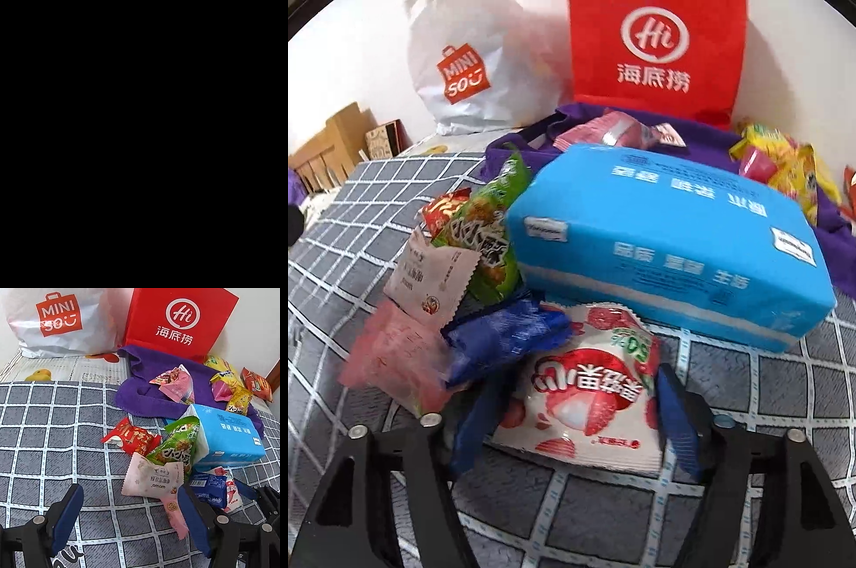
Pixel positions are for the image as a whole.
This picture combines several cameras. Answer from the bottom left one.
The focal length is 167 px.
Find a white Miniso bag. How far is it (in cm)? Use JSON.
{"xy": [58, 310], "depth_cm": 22.6}
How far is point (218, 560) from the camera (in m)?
0.05
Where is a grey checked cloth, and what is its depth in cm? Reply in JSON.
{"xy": [25, 445], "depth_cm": 19.4}
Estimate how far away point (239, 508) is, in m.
0.21
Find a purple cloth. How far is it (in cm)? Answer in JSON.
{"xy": [149, 390], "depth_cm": 30.7}
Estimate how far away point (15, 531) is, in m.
0.06
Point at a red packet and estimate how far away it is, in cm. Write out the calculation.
Position in the image: (130, 438)
Edge pixels: (124, 451), (138, 426)
Apparent span = √((138 - 124)² + (451 - 426)²) = 29 px
Real span ≈ 3.9 cm
Depth = focal length × real span / apparent span = 167 × 3.9 / 29 = 22.5 cm
